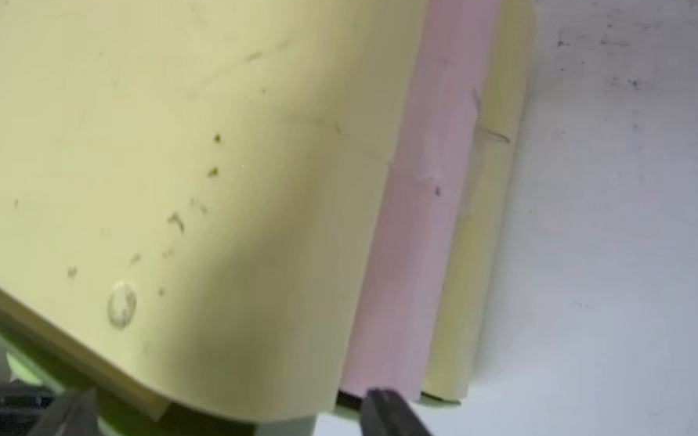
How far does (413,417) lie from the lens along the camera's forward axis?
0.315 feet

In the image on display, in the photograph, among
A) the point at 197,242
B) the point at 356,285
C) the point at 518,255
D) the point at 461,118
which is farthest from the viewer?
the point at 518,255

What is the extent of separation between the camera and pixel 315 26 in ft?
0.407

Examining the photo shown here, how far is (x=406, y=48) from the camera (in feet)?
0.478

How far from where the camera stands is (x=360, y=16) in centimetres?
13.0

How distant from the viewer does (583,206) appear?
311mm

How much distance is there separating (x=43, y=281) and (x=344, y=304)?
0.080 metres

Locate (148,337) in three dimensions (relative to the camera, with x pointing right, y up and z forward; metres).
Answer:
(-0.045, -0.025, 0.116)

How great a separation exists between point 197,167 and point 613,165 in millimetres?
252

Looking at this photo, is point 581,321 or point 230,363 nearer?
point 230,363

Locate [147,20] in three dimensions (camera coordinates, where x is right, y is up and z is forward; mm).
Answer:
(-57, 52, 137)

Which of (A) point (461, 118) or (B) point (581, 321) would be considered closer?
(A) point (461, 118)

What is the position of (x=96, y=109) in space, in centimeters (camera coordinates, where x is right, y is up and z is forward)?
(-7.2, 2.8, 13.8)

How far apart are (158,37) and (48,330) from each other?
0.083 m

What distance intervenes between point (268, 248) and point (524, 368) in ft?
0.711

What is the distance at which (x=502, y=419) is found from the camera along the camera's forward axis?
305mm

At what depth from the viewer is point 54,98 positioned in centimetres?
14.8

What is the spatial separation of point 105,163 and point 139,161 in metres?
0.013

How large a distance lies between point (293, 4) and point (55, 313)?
0.311 feet

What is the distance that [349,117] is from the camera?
0.131 metres

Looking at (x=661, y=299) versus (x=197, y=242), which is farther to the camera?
(x=661, y=299)

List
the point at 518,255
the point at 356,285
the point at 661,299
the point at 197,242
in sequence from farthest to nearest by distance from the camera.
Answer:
the point at 518,255 > the point at 661,299 > the point at 356,285 > the point at 197,242

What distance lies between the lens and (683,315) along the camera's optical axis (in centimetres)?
28.9
